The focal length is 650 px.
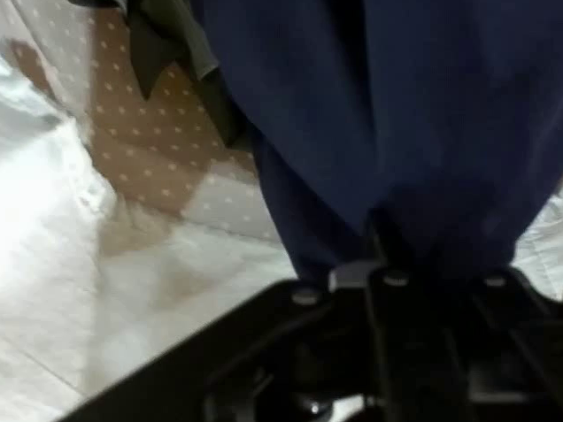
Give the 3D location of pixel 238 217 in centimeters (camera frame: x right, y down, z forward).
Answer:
(-2.6, 0.4, 39.3)

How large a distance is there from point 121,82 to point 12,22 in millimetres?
92

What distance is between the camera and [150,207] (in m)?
0.374

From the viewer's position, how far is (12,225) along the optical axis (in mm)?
295

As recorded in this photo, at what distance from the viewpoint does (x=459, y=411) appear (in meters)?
0.083

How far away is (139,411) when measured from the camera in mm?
92

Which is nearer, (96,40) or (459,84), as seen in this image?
(459,84)

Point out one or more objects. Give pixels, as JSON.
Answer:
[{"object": "dark blue cloth", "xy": [431, 45]}]

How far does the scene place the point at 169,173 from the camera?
1.296ft

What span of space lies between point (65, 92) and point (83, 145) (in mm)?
43

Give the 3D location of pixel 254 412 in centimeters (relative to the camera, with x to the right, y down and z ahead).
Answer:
(-0.5, 3.5, 11.5)

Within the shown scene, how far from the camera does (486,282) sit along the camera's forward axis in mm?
128

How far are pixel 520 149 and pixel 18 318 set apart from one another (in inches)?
8.76

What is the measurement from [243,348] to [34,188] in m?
0.234

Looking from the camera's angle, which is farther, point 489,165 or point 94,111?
point 94,111

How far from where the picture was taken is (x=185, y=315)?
33.9cm

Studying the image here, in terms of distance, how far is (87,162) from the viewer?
34.5 centimetres
